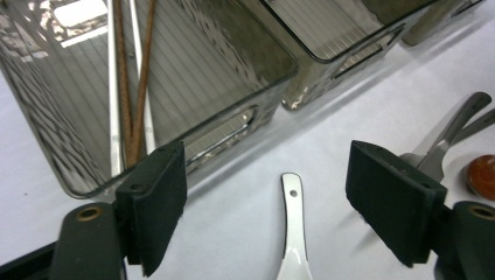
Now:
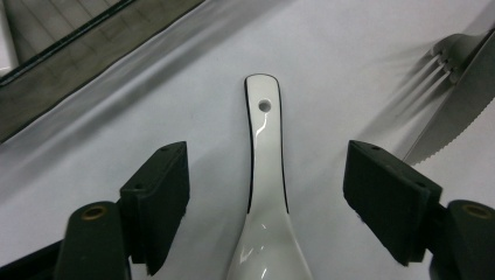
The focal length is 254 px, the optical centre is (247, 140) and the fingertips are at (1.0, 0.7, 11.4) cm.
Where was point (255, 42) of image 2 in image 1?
[286, 153]
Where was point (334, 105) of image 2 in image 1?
[334, 194]
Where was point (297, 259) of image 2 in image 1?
out of view
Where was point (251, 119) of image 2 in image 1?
[285, 200]
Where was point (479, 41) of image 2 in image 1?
[421, 159]
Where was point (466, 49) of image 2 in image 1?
[414, 163]
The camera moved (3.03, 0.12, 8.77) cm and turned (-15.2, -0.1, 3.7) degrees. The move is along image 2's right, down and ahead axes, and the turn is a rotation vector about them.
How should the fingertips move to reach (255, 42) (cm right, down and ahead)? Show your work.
Same point in image 1: (286, 153)
Lens distortion: small
With the camera's turn undone = (286, 153) rotated by (15.2, 0.1, -3.7) degrees = (286, 82)
Shift in y = 82 - 42 = 40 px
Pixels from centre = 82 - 140 = -58 px
Depth = (focal length · move down - pixels from centre · move ahead) / shift = (254 · 0.12 - (-58) · 8.77) / 40 = (30.48 - (-508.66)) / 40 = 539.14 / 40 = 13.5 cm
Right of the camera = (x - centre x) · depth / focal length = (255 - 247) · 13.5 / 254 = 0.4 cm
Down from the camera = (y - centre y) · depth / focal length = (42 - 140) · 13.5 / 254 = -5.2 cm
Offset = (right, down, depth) - fingertips = (0.4, -5.2, 13.5) - (1.0, 0.7, 11.4) = (-0.6, -5.9, 2.1) cm
Between the fingers? no
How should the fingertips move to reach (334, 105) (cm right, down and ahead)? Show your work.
Same point in image 1: (334, 194)
Lens distortion: small
With the camera's turn undone = (334, 194) rotated by (15.2, 0.1, -3.7) degrees = (334, 120)
Shift in y = 120 - 105 = 15 px
Pixels from centre = 120 - 140 = -20 px
Depth = (focal length · move down - pixels from centre · move ahead) / shift = (254 · 0.12 - (-20) · 8.77) / 15 = (30.48 - (-175.4)) / 15 = 205.88 / 15 = 13.7 cm
Right of the camera = (x - centre x) · depth / focal length = (334 - 247) · 13.7 / 254 = 4.7 cm
Down from the camera = (y - centre y) · depth / focal length = (105 - 140) · 13.7 / 254 = -1.9 cm
Offset = (right, down, depth) - fingertips = (4.7, -1.9, 13.7) - (1.0, 0.7, 11.4) = (3.7, -2.6, 2.3) cm
Between the fingers? no
